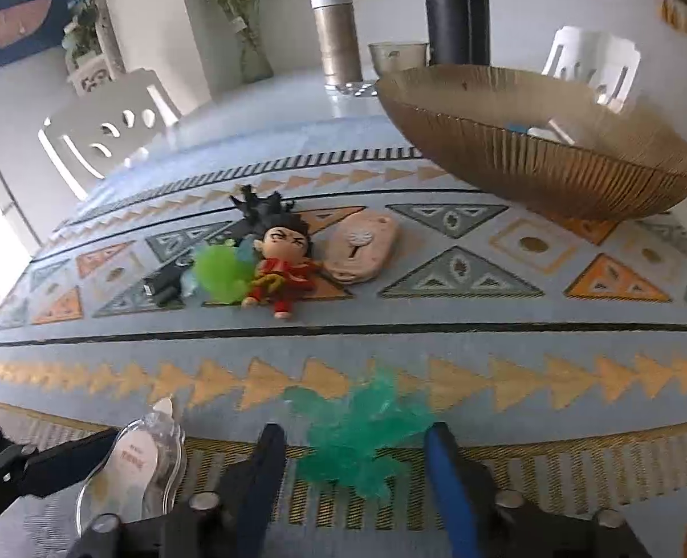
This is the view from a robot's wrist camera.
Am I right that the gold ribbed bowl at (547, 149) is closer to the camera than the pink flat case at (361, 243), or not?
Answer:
yes
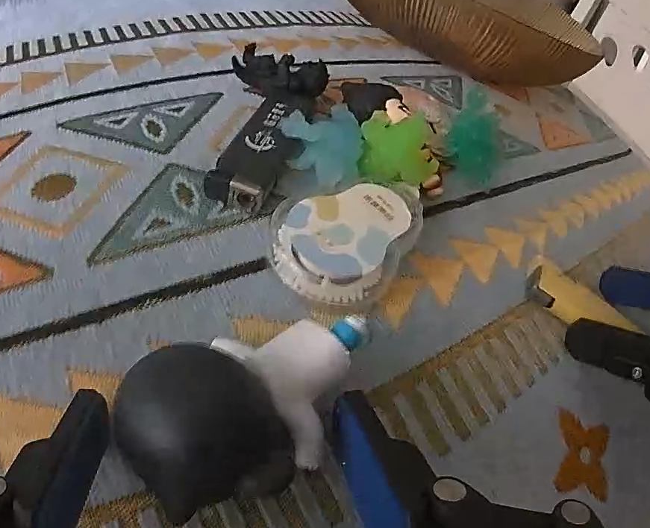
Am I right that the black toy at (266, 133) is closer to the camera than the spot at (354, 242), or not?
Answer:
no
